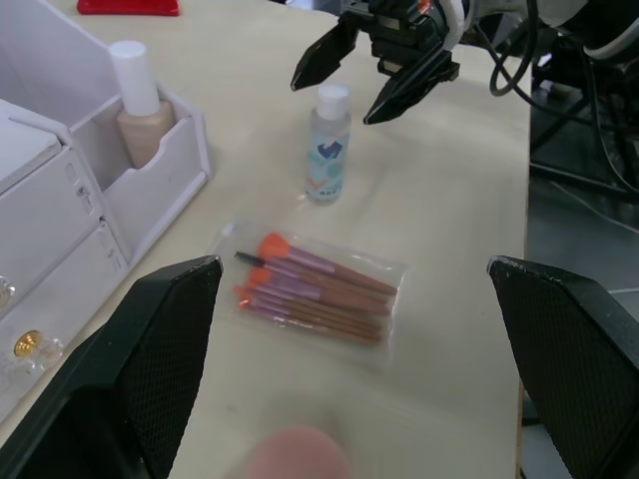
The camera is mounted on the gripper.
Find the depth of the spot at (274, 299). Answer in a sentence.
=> The distance from the camera to the spot at (274, 299) comes out to 27.5 cm.
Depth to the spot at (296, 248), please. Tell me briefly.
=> The spot at (296, 248) is at a depth of 30.5 cm.
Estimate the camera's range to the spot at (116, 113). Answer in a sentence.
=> The spot at (116, 113) lies at roughly 27.8 cm from the camera.
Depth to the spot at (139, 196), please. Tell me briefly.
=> The depth at the spot at (139, 196) is 27.2 cm.
